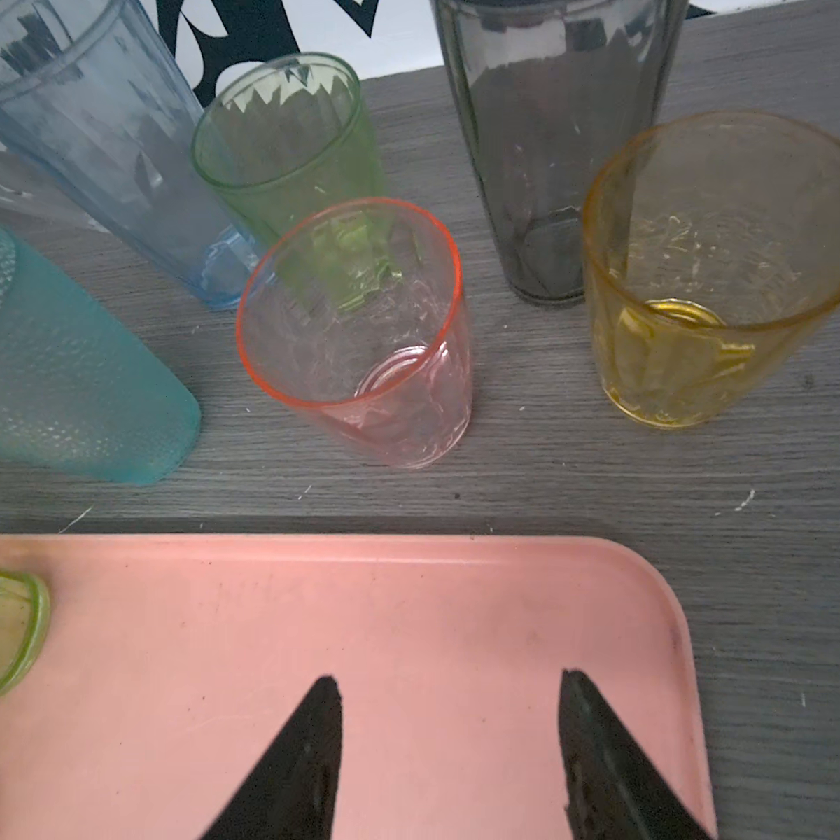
If this image were displayed normally, would the tall blue tumbler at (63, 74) show up on the right or left half? Left.
On which side of the tall blue tumbler, left or right as the camera sees it, should a brace go so it doesn't tip when the gripper pulls it sideways? Right.
To centre the salmon-pink tray at (198, 628) in a zoomed-in view, which direction should the image itself be dragged, left or right? Right.
A hand reaching in from which edge of the photo is more likely to knock the salmon-pink tray at (198, 628), left or right? Left.
